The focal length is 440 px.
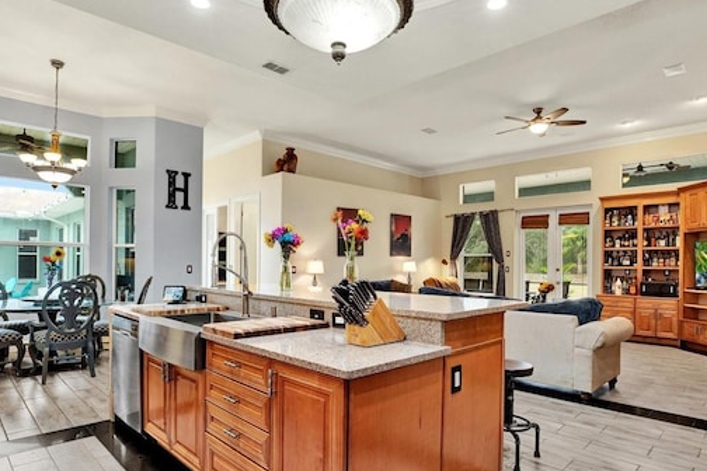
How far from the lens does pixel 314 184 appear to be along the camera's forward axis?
7.67m

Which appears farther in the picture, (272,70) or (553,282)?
(553,282)

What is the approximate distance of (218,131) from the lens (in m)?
7.66

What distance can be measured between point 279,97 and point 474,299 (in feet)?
14.5

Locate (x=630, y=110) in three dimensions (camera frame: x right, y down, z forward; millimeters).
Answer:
(4003, -1802, 6435)

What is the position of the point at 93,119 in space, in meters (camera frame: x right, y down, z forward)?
(-3.87, -1.71, 6.59)

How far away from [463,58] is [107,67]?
407 centimetres

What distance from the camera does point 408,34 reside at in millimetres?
3418

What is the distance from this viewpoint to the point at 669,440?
315 cm

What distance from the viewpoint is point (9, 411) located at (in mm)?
3602

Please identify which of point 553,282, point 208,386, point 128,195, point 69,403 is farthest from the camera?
point 553,282

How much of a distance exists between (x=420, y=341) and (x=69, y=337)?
4.21 meters

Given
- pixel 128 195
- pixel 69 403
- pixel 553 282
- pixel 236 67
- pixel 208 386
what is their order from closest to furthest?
1. pixel 208 386
2. pixel 69 403
3. pixel 236 67
4. pixel 128 195
5. pixel 553 282

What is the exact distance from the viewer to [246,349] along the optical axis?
6.63ft

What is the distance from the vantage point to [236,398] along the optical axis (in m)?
2.09

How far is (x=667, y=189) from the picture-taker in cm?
725

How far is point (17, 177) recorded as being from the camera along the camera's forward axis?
6002 mm

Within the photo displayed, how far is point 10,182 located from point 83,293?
104 inches

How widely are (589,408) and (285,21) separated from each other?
393 centimetres

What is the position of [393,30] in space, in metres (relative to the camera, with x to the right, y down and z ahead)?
(0.20, -1.03, 2.26)

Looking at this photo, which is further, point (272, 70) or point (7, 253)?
point (7, 253)

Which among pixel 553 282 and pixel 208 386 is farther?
pixel 553 282

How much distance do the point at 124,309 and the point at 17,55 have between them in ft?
11.6
